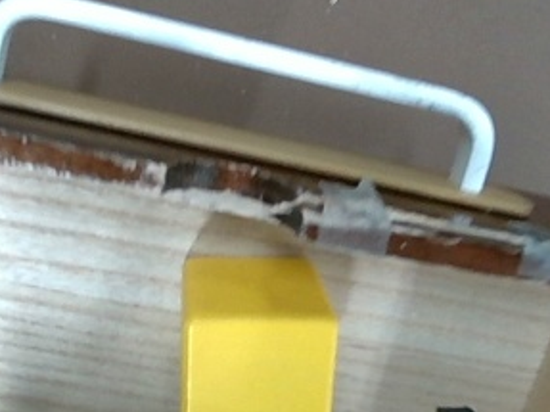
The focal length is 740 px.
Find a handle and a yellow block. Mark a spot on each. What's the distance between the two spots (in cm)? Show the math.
Handle: at (14, 8), depth ~ 21.4 cm
Yellow block: at (259, 324), depth ~ 22.4 cm
Gap across the image ~ 11.8 cm
Depth gap = 22.4 - 21.4 = 1.0 cm
Total distance = sqrt(gap across the image**2 + depth gap**2) = sqrt(11.8**2 + 1.0**2) = 11.8 cm
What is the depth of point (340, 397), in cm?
29.5
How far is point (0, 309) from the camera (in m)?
0.269
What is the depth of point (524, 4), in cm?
37.6
